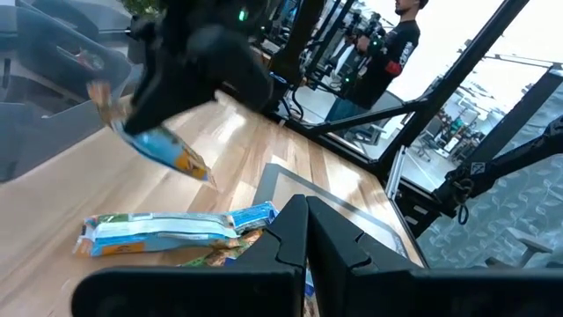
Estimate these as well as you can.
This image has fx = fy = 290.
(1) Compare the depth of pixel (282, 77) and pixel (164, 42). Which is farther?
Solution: Pixel (282, 77).
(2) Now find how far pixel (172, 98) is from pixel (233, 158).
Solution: 252 millimeters.
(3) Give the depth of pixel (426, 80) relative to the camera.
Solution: 3485 millimeters.
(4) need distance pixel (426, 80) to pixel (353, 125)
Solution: 3239 millimeters.
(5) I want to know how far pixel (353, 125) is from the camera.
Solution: 790 millimeters.
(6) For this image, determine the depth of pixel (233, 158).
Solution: 487 millimeters.
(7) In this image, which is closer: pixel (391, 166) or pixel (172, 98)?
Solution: Pixel (172, 98).
